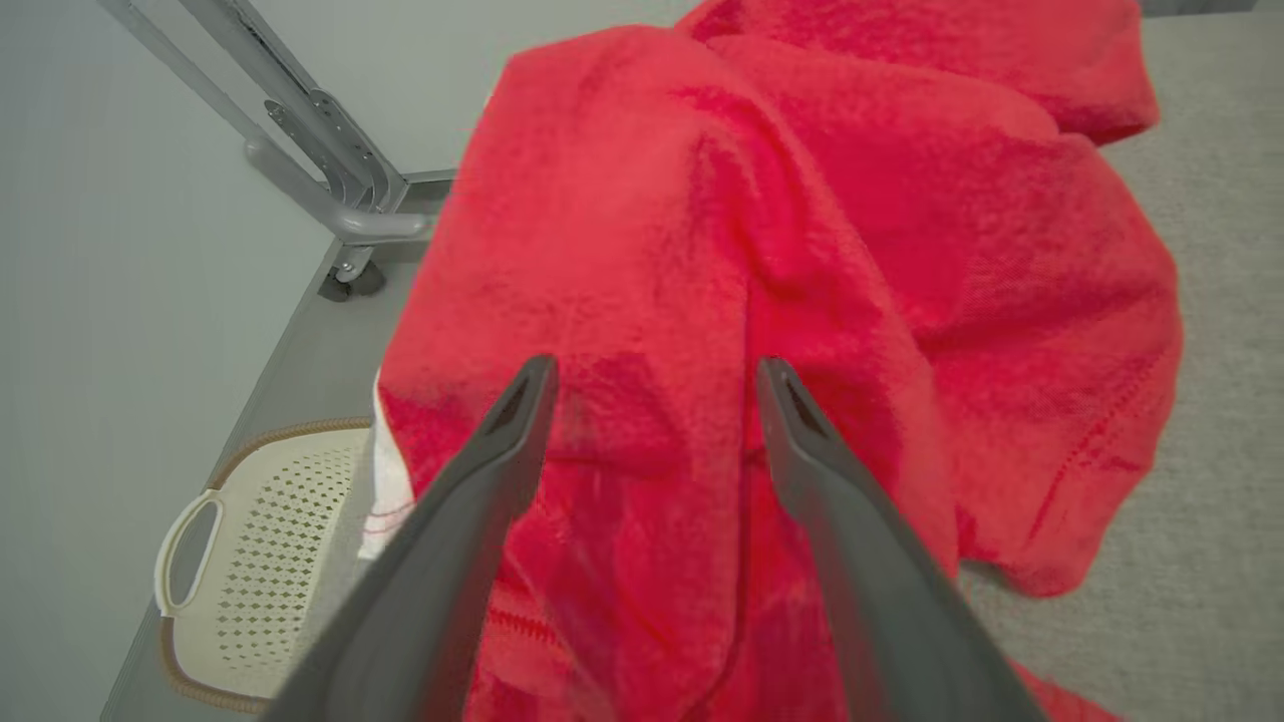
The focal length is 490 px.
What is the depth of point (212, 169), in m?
0.558
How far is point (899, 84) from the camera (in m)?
0.131
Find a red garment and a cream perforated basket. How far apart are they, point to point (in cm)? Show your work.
Red garment: at (751, 252), depth ≈ 12.0 cm
Cream perforated basket: at (251, 561), depth ≈ 49.7 cm
Gap in the image plane ≈ 50.1 cm
Depth gap = 49.7 - 12.0 = 37.7 cm
Straight-line distance = √(gap in the image plane² + depth gap²) = √(50.1² + 37.7²) = 62.7 cm
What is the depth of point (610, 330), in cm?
10.5
